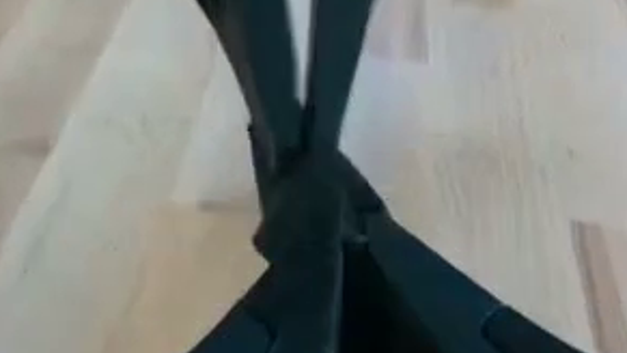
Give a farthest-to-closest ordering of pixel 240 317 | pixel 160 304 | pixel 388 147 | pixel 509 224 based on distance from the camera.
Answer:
pixel 388 147 → pixel 509 224 → pixel 160 304 → pixel 240 317

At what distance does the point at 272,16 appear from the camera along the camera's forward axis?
0.411 feet

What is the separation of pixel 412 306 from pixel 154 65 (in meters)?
0.22

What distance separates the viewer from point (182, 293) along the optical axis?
0.20m

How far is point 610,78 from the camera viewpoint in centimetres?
29.1

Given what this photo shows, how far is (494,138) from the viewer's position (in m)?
0.26

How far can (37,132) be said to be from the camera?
0.815ft

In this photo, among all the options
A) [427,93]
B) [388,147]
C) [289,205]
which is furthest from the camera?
[427,93]

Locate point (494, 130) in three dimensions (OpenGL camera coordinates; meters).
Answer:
(0.067, 0.018, -0.265)

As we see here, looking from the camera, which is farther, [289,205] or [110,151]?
[110,151]

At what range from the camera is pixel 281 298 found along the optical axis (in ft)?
0.26

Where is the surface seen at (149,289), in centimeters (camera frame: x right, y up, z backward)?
(-4.8, -3.3, -20.6)

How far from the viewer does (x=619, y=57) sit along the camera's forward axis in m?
0.30

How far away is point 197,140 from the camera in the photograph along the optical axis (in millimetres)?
250

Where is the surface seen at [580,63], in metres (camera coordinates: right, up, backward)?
(0.112, 0.048, -0.297)

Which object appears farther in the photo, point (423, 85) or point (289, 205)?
point (423, 85)

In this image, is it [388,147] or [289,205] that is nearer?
[289,205]

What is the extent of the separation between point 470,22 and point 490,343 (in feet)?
0.87

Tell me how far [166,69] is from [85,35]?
4.3 centimetres

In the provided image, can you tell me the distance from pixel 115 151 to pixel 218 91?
48 mm

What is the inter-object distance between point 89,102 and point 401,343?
0.681 ft

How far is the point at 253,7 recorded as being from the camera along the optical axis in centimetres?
12.5

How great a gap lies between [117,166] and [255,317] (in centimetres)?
17.7
